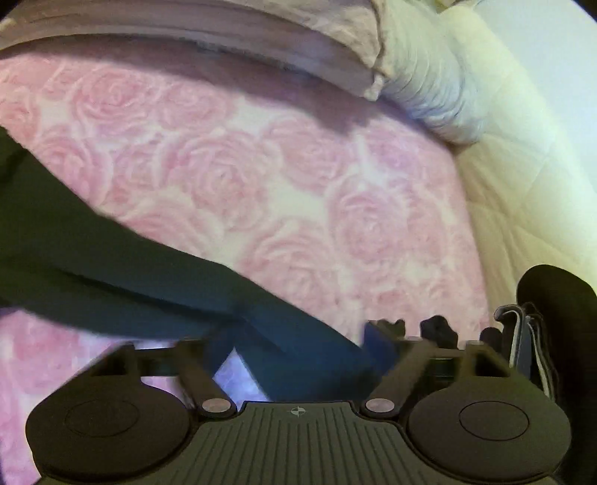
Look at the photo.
The spot at pixel (216,156) has a depth from the camera of 10.5 in.
Relative to the camera, the spot at pixel (109,68) sits at a depth of 9.3 in.
In camera coordinates, the spot at pixel (286,136) has a depth of 12.2 in.
From where the picture was taken, the spot at pixel (204,152) is about 10.4 in away.
The spot at pixel (456,144) lies at roughly 19.0 in from the camera.
The estimated depth of the spot at pixel (222,259) from the camera is 9.6 in.
